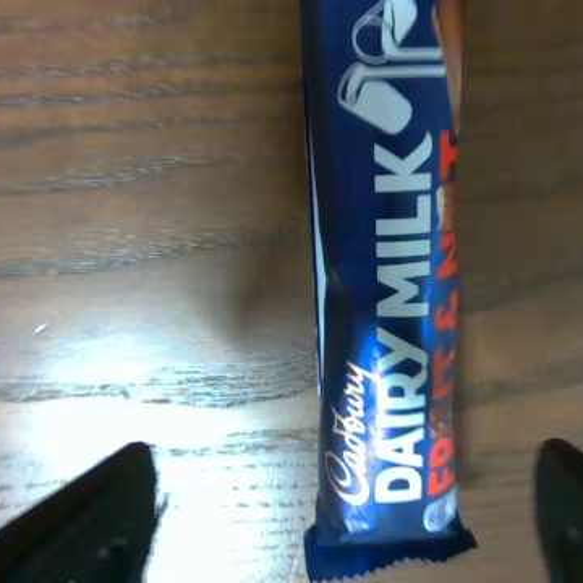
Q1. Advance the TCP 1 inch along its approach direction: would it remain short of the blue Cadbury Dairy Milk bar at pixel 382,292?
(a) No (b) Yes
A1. a

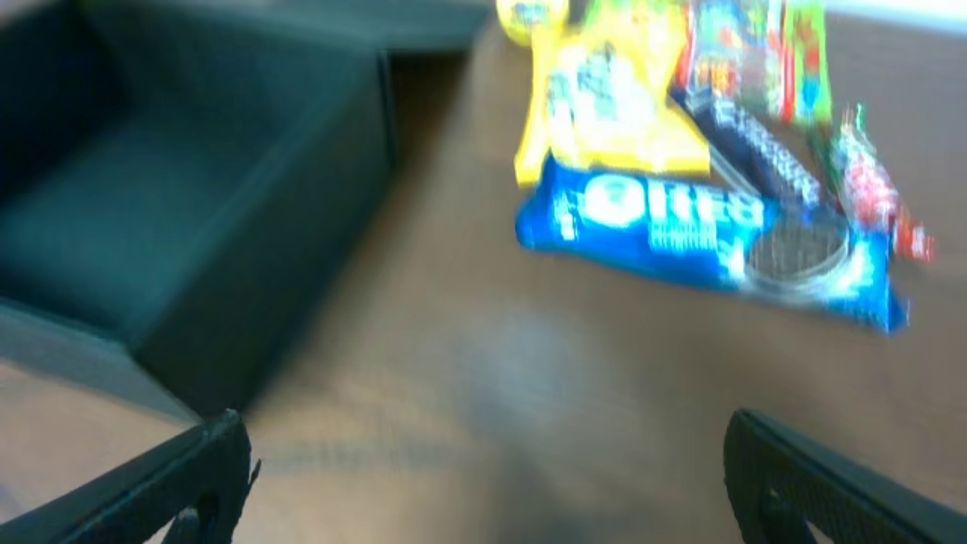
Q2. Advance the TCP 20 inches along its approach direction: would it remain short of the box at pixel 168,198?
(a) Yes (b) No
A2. b

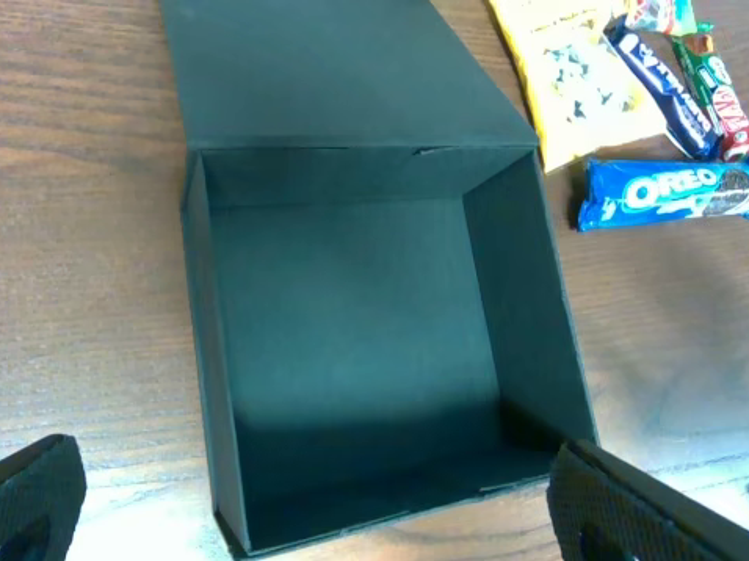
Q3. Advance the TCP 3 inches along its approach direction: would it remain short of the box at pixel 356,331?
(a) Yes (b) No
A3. a

